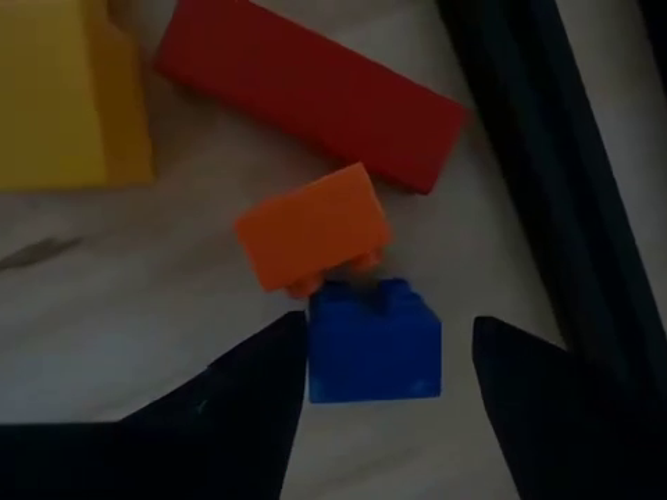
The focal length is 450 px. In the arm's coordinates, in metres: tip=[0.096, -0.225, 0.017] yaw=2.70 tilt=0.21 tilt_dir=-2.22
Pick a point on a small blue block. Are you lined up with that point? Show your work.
Small blue block: pixel (374, 334)
Where the gripper would land: (396, 329)
Gap right in the image ≈ -0.006 m
Gap up in the image ≈ 0.001 m
Image right, in the arm's axes = (cos(yaw), sin(yaw)) = (cos(2.70), sin(2.70)) = (-0.904, 0.427)
Image up, in the arm's axes = (-sin(yaw), cos(yaw)) = (-0.427, -0.904)
Move = gap right · image right + gap up · image up = -0.006 · (-0.904, 0.427) + 0.001 · (-0.427, -0.904) = (0.005, -0.003) m
Target = tip + move = (0.096, -0.225) + (0.005, -0.003) = (0.101, -0.228) m
Length of the move = √(0.005² + (-0.003)²) = 0.006 m
Lined up (within 0.02 m)? 0.006 < 0.02, so yes
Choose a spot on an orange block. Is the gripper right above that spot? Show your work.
Orange block: pixel (316, 229)
Where the gripper would land: (396, 329)
Gap right in the image ≈ -0.018 m
Gap up in the image ≈ 0.025 m
Image right, in the arm's axes = (cos(yaw), sin(yaw)) = (cos(2.70), sin(2.70)) = (-0.904, 0.427)
Image up, in the arm's axes = (-sin(yaw), cos(yaw)) = (-0.427, -0.904)
Move = gap right · image right + gap up · image up = -0.018 · (-0.904, 0.427) + 0.025 · (-0.427, -0.904) = (0.006, -0.030) m
Target = tip + move = (0.096, -0.225) + (0.006, -0.030) = (0.102, -0.255) m
Length of the move = √(0.006² + (-0.030)²) = 0.031 m
Lined up (within 0.02 m)? 0.031 ≥ 0.02, so no
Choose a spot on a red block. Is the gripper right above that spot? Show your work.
Red block: pixel (235, 53)
Where the gripper would land: (396, 329)
Gap right in the image ≈ -0.038 m
Gap up in the image ≈ 0.066 m
Image right, in the arm's axes = (cos(yaw), sin(yaw)) = (cos(2.70), sin(2.70)) = (-0.904, 0.427)
Image up, in the arm's axes = (-sin(yaw), cos(yaw)) = (-0.427, -0.904)
Move = gap right · image right + gap up · image up = -0.038 · (-0.904, 0.427) + 0.066 · (-0.427, -0.904) = (0.006, -0.076) m
Target = tip + move = (0.096, -0.225) + (0.006, -0.076) = (0.102, -0.301) m
Length of the move = √(0.006² + (-0.076)²) = 0.076 m
Lined up (within 0.02 m)? 0.076 ≥ 0.02, so no
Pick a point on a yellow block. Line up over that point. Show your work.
Yellow block: pixel (35, 61)
Where the gripper would land: (396, 329)
Gap right in the image ≈ -0.076 m
Gap up in the image ≈ 0.060 m
Image right, in the arm's axes = (cos(yaw), sin(yaw)) = (cos(2.70), sin(2.70)) = (-0.904, 0.427)
Image up, in the arm's axes = (-sin(yaw), cos(yaw)) = (-0.427, -0.904)
Move = gap right · image right + gap up · image up = -0.076 · (-0.904, 0.427) + 0.060 · (-0.427, -0.904) = (0.043, -0.087) m
Target = tip + move = (0.096, -0.225) + (0.043, -0.087) = (0.139, -0.312) m
Length of the move = √(0.043² + (-0.087)²) = 0.097 m
Lined up before the move (within 0.02 m)? 0.097 ≥ 0.02, so no
